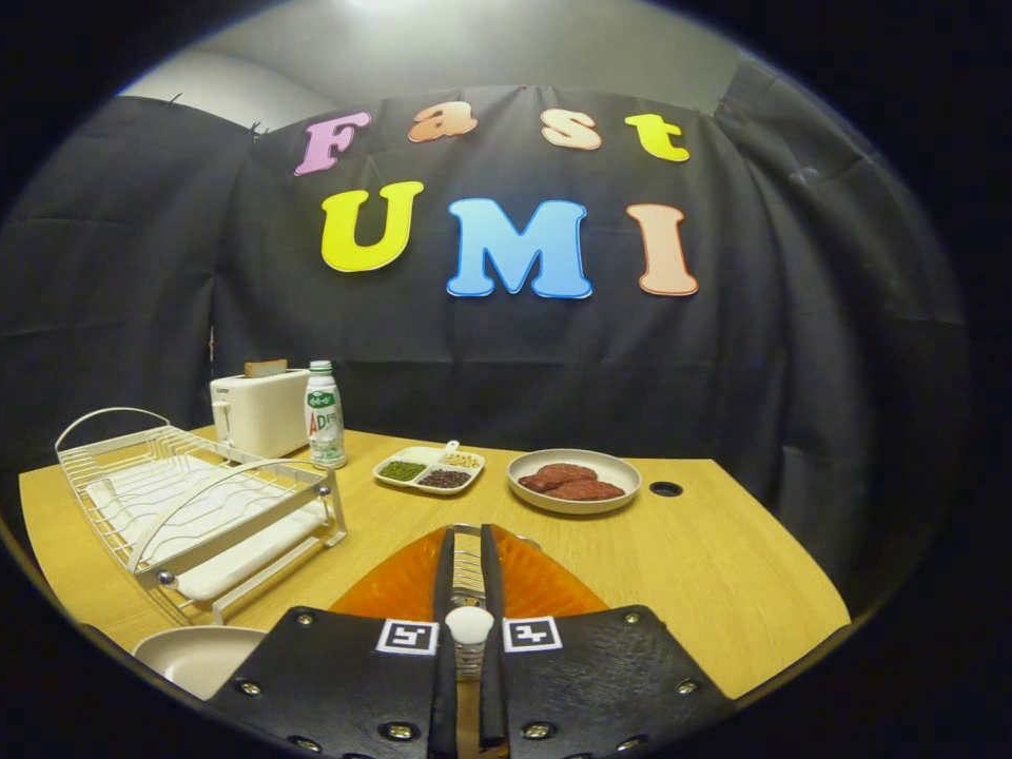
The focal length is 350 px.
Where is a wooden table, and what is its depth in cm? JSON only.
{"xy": [716, 569], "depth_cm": 22.3}
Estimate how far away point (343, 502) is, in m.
0.412
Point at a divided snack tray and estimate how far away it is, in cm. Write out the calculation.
Location: (429, 469)
Opposite edges: (374, 469), (483, 469)
Apparent span = 483 − 374 = 109 px
Physical span ≈ 16.8 cm
Distance = focal length × physical span ÷ apparent span = 350 × 16.8 ÷ 109 = 53.9 cm
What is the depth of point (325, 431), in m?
0.502
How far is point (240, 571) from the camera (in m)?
0.199
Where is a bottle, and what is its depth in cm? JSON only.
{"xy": [325, 413], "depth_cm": 49.9}
